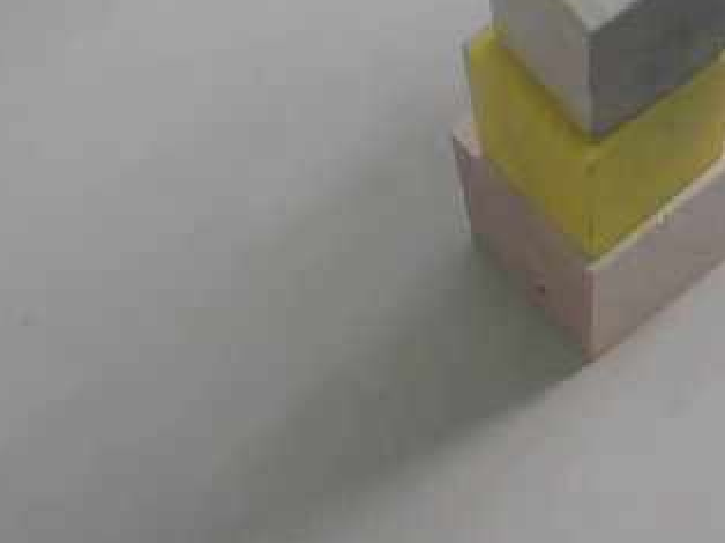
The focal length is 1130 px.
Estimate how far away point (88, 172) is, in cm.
51.0
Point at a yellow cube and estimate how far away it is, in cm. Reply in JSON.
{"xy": [596, 190], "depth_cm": 34.3}
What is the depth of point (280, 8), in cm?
52.7
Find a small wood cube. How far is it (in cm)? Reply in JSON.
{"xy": [613, 19], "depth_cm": 28.8}
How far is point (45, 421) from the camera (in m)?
0.474
